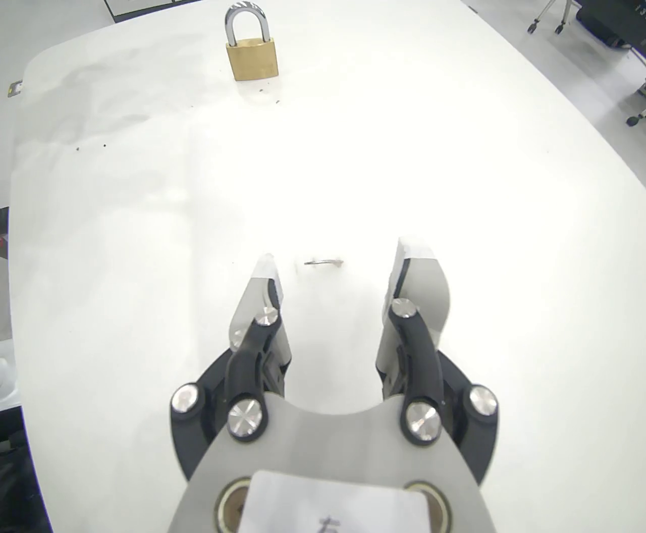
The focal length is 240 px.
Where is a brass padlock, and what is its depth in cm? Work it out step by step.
Pixel: (252, 58)
Endpoints: (227, 43), (270, 37)
Span in pixels = sqrt((270 - 227)^2 + (43 - 37)^2) = 43 px
Physical span ≈ 4.0 cm
Distance from the camera = focal length * physical span / span in pixels = 240 * 4.0 / 43 = 22.3 cm
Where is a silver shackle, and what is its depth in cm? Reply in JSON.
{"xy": [236, 10], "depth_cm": 18.6}
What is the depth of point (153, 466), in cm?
12.6
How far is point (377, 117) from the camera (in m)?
0.23
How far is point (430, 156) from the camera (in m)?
0.22
